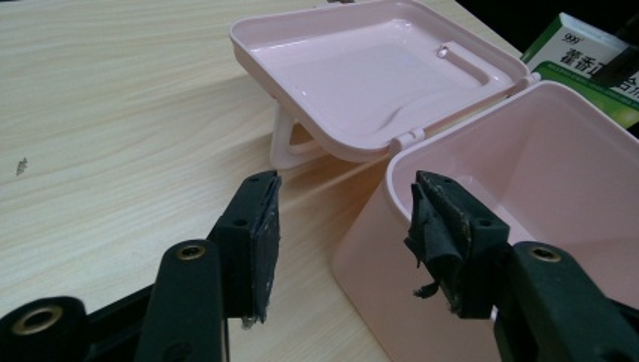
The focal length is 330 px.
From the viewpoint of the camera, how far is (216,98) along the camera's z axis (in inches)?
13.12

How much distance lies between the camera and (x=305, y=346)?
8.96 inches

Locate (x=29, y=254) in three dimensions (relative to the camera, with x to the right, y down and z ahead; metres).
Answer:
(-0.194, 0.050, 0.218)

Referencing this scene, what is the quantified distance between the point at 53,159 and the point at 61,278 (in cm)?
10.1

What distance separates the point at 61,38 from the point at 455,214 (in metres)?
0.414

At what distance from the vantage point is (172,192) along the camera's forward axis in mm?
267

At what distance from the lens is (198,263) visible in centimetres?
6.6

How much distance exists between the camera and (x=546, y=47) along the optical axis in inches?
13.13

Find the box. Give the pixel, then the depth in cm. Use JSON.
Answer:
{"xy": [528, 187], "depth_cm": 31.0}

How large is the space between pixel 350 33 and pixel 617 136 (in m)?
0.230

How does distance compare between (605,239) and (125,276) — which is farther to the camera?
(605,239)

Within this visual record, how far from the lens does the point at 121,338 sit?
63 mm

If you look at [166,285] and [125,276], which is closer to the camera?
[166,285]

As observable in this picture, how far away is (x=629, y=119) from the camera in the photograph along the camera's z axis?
1.110 ft

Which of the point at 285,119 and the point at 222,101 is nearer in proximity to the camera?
the point at 285,119

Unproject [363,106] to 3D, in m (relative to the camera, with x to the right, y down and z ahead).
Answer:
(0.034, -0.055, 0.242)

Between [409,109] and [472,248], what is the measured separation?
174 mm

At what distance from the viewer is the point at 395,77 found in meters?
0.276
